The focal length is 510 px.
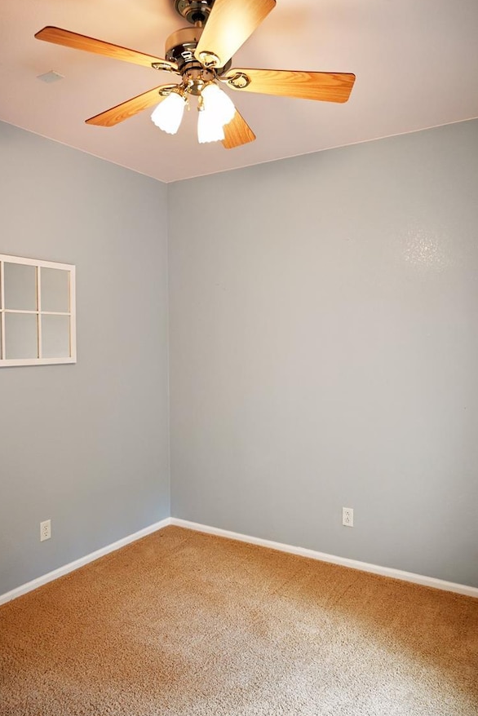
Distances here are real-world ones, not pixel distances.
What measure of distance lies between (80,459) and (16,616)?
35.4 inches

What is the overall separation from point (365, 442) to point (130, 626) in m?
1.61

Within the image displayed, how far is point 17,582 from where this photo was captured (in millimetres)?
2794

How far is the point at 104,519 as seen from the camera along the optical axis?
332 centimetres

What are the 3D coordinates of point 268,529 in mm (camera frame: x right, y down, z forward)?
(200, 1151, 3419)

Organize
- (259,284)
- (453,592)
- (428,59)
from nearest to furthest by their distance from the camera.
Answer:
(428,59) < (453,592) < (259,284)

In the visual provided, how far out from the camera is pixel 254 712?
190cm

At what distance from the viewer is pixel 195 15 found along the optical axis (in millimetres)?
1772

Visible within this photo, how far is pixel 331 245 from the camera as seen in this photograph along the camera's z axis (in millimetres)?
3119

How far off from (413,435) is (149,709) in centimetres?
185

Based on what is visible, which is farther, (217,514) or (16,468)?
(217,514)

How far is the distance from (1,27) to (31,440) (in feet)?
6.42

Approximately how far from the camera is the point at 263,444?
11.2 feet

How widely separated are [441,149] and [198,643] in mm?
2791

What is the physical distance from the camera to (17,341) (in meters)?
2.76

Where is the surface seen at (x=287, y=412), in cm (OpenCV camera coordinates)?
(32, 35, 332)

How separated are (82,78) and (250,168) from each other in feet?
4.60

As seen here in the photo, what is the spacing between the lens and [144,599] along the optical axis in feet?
9.00

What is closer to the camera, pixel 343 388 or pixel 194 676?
pixel 194 676

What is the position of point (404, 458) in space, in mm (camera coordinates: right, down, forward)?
(950, 576, 2909)

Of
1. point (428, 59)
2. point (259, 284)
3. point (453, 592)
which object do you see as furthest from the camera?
point (259, 284)

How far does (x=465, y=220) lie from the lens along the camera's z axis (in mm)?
2697

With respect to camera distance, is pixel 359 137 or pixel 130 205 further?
pixel 130 205
